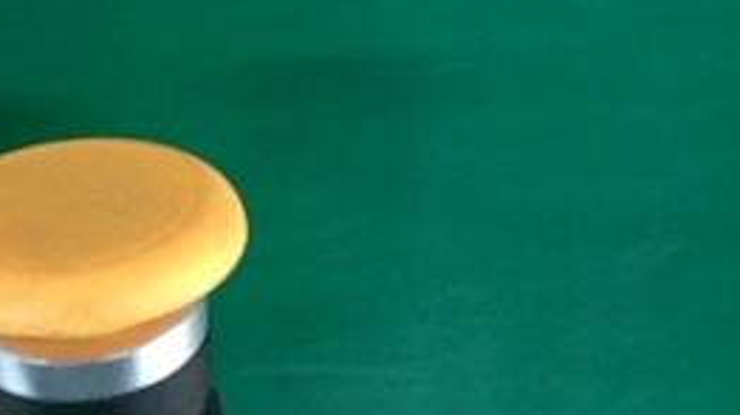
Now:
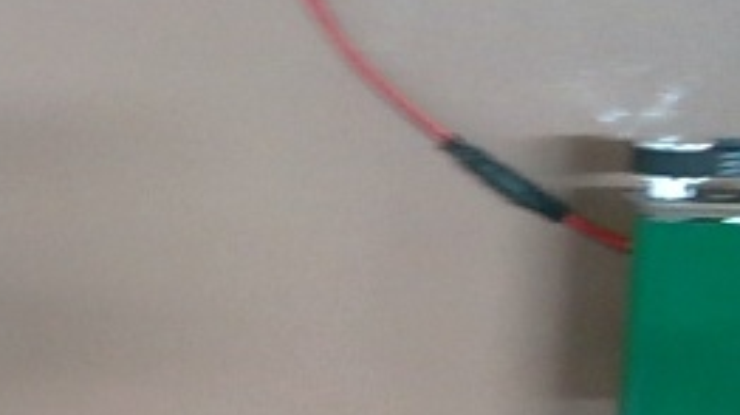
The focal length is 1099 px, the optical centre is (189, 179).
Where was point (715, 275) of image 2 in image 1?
out of view
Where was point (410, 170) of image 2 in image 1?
out of view
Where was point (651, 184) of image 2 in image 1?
out of view
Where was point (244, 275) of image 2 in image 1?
out of view
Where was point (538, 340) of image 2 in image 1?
out of view
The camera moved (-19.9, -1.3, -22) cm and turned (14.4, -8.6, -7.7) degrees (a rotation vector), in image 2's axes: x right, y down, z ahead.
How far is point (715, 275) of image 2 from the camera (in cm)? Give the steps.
Match in image 1: out of view, so can't triangulate
Depth by eye ~ 40.2 cm
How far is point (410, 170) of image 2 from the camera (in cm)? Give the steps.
Match in image 1: out of view, so can't triangulate
Depth by eye ~ 47.2 cm
